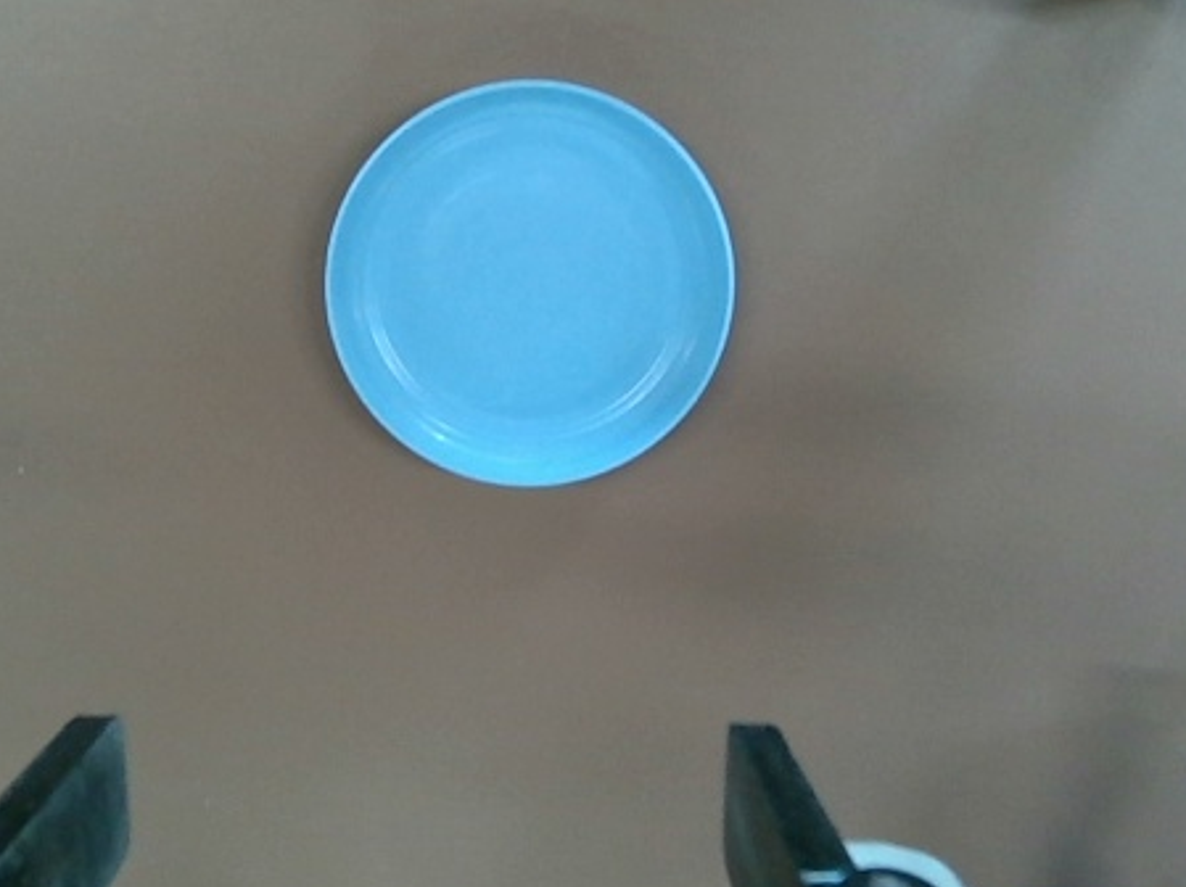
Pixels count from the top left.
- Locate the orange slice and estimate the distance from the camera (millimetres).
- I can't answer that: there isn't an orange slice in the photo.
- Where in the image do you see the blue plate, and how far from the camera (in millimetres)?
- column 532, row 283, 514 mm
